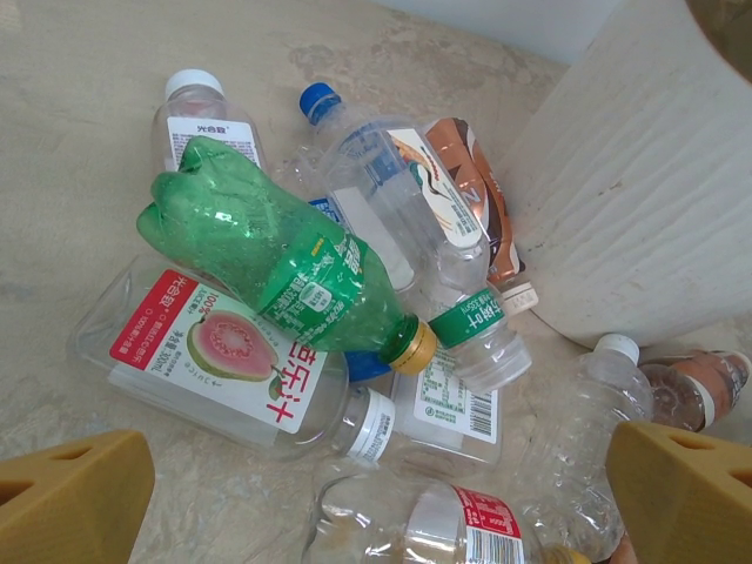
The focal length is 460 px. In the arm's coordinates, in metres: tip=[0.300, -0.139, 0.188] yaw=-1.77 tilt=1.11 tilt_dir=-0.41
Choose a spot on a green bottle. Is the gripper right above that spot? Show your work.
Green bottle: at (282, 259)
Spot straight below the gripper: (236, 532)
Gap right in the picture: about -0.012 m (as if seen from straight overhead; perspective puts the point's pixel right of the landing spot)
Gap up in the picture: about 0.100 m
Picture right, in the arm's axes = (cos(yaw), sin(yaw)) = (cos(-1.77), sin(-1.77)) = (-0.198, -0.980)
Picture up, in the arm's axes = (-sin(yaw), cos(yaw)) = (0.980, -0.198)
Move = gap right * picture right + gap up * picture up = -0.012 * (-0.198, -0.980) + 0.100 * (0.980, -0.198) = (0.100, -0.008) m
Goal = tip + move = (0.300, -0.139) + (0.100, -0.008) = (0.400, -0.147) m
Distance to move = sqrt(0.100^2 + (-0.008)^2) = 0.100 m
Lined up (within 0.02 m)? 0.100 >= 0.02, so no
